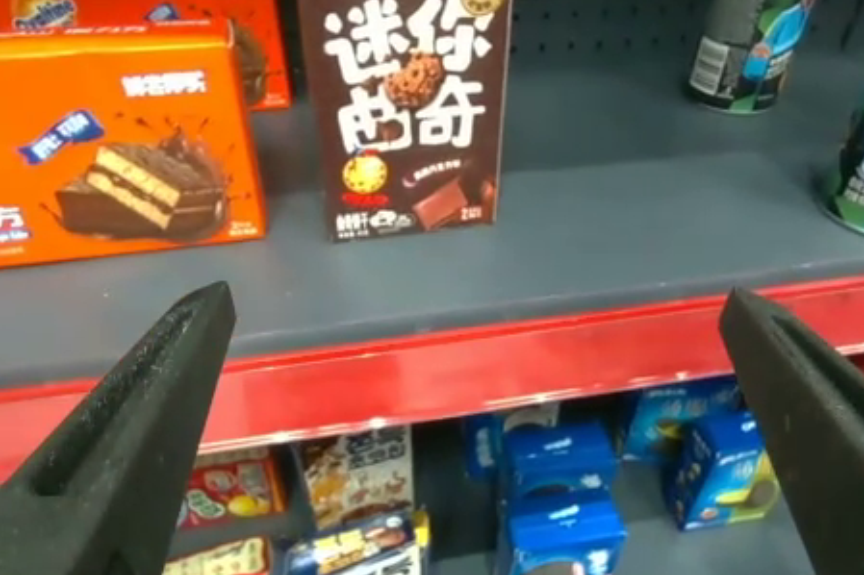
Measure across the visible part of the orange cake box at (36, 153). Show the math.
Actual span ≈ 10.9 cm
Edges: (30, 31), (43, 261)
Span in pixels = sqrt((43 - 30)^2 + (261 - 31)^2) = 230 px
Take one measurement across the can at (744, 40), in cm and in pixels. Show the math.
Actual span ≈ 6.0 cm
Edges: (707, 27), (790, 57)
Span in pixels = sqrt((790 - 707)^2 + (57 - 27)^2) = 88 px
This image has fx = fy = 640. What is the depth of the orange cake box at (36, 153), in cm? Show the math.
Distance from the camera = focal length * actual span / span in pixels = 640 * 10.9 / 230 = 30.3 cm
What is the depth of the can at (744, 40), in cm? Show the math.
Distance from the camera = focal length * actual span / span in pixels = 640 * 6.0 / 88 = 43.6 cm
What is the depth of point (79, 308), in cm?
29.8
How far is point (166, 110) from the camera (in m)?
0.28
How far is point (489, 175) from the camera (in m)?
0.33
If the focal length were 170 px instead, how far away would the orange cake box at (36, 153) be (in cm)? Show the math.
Distance from the camera = focal length * actual span / span in pixels = 170 * 10.9 / 230 = 8.1 cm
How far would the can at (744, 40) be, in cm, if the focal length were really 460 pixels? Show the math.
Distance from the camera = focal length * actual span / span in pixels = 460 * 6.0 / 88 = 31.4 cm
